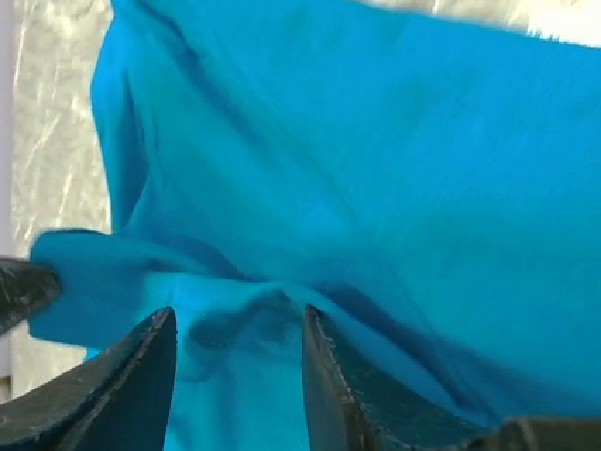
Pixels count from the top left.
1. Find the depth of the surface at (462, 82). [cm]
12.6 centimeters
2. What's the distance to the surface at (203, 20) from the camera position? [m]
0.184 meters
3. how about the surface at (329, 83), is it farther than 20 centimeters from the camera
no
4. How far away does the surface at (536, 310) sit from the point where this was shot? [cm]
11.7 centimeters
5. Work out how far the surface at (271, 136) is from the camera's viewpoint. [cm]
17.3 centimeters
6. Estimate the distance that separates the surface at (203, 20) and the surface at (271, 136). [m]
0.047 meters
